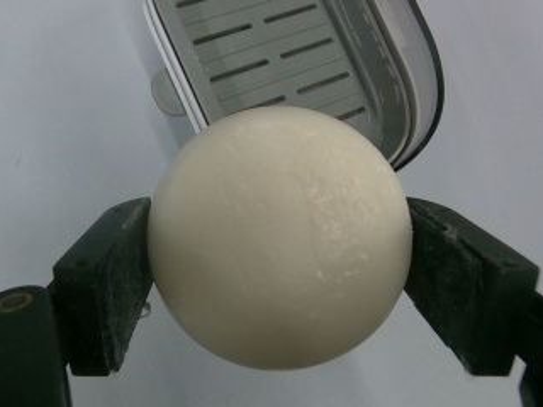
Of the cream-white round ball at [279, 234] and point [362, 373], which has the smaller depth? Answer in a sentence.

Looking at the cream-white round ball at [279, 234] and point [362, 373], what sits nearer the lens is the cream-white round ball at [279, 234].

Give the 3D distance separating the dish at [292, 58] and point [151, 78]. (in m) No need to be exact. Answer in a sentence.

The 3D distance between the dish at [292, 58] and point [151, 78] comes to 0.07m.

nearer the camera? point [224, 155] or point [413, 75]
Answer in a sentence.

In this photo, of point [224, 155] and point [413, 75], the one closer to the camera is point [224, 155].

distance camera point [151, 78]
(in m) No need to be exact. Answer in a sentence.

Seen from the camera, point [151, 78] lies at a depth of 0.18m.

